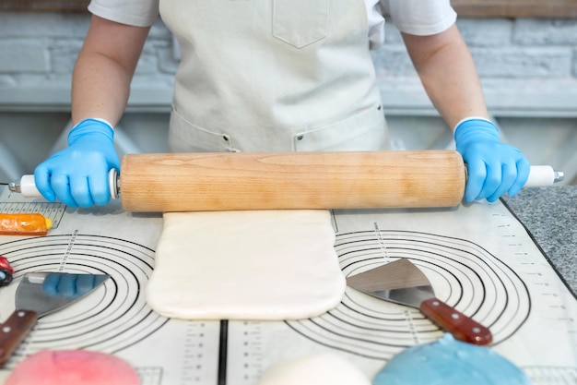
> What's the span of the wooden rolling pin along its longest direction?
[a] 756mm
[b] 398mm
[c] 210mm
[b]
> i need the depth for the wooden rolling pin
[a] 1087mm
[b] 613mm
[a]
